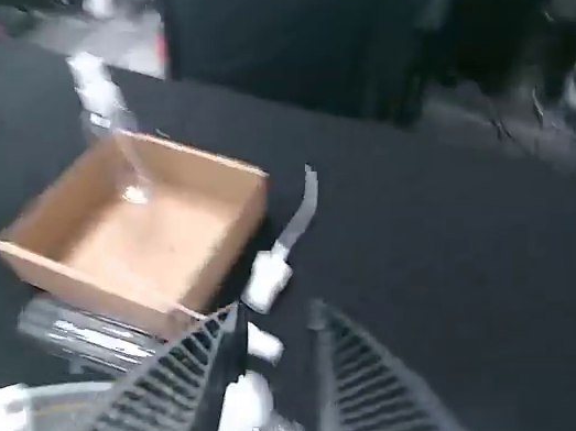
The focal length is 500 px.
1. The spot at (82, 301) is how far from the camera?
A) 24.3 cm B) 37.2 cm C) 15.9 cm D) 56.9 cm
B) 37.2 cm
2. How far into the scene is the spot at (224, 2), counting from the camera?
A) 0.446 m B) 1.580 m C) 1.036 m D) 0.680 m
D) 0.680 m
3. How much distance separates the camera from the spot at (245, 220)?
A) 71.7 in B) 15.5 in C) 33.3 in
B) 15.5 in
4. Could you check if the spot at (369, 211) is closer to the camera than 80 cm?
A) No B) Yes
B) Yes
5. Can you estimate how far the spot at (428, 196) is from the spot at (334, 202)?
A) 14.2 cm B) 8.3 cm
B) 8.3 cm
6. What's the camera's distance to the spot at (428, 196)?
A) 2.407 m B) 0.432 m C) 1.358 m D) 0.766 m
B) 0.432 m
